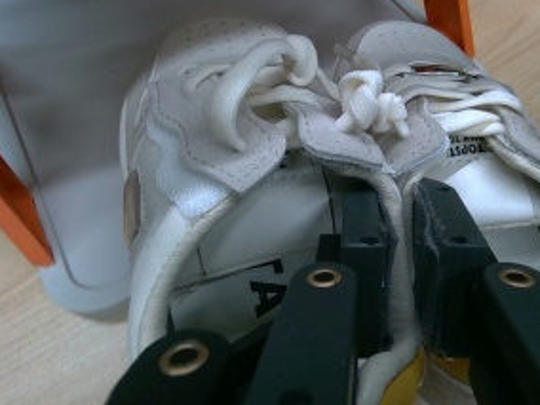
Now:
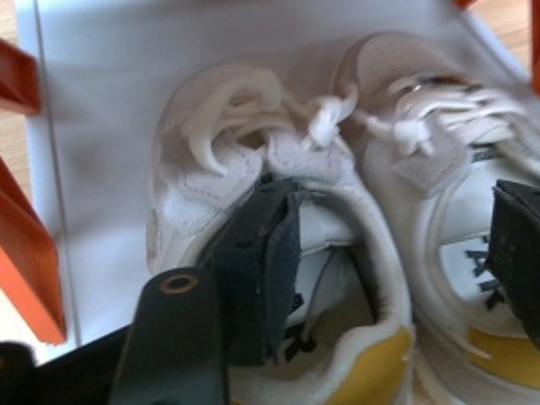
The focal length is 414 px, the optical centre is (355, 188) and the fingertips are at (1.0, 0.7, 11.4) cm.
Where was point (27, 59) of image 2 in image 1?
out of view
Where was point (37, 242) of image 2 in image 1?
[14, 190]
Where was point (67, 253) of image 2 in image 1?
[42, 199]
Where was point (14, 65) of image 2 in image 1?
out of view
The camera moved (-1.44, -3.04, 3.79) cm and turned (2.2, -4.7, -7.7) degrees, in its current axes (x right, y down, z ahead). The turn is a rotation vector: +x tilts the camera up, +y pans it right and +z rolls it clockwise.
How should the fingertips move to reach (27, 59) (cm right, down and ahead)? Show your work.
In image 1: out of view, so can't triangulate
Depth by eye ≈ 19.9 cm
Right of the camera ≈ -16.0 cm
Down from the camera ≈ -6.3 cm
From the fingertips = (right, down, depth) − fingertips = (-16.0, -6.3, 19.9) − (1.0, 0.7, 11.4) = (-17.0, -7.0, 8.5) cm
If I closed now, would that point be between the fingertips? no
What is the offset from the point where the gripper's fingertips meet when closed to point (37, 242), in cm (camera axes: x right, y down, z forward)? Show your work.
In image 1: (14, 190)
Lens distortion: small
Without the rotation = (14, 190) rotated by (-2.2, 4.7, 7.7) degrees = (69, 165)
Parallax in y = 165 − 242 = -77 px
Pixels from centre = 165 − 188 = -23 px
Depth = (focal length × move down − pixels from centre × move ahead) ÷ parallax = (414 × (-3.04) − (-23) × 3.79) ÷ (-77) = (-1258.56 − (-87.17)) ÷ (-77) = -1171.39 ÷ (-77) = 15.2 cm
Right of the camera = (x − centre x) × depth ÷ focal length = (37 − 355) × 15.2 ÷ 414 = -11.7 cm
Down from the camera = (y − centre y) × depth ÷ focal length = (242 − 188) × 15.2 ÷ 414 = 2.0 cm
From the fingertips = (right, down, depth) − fingertips = (-11.7, 2.0, 15.2) − (1.0, 0.7, 11.4) = (-12.7, 1.3, 3.8) cm
If I closed now, would that point be between the fingertips? no
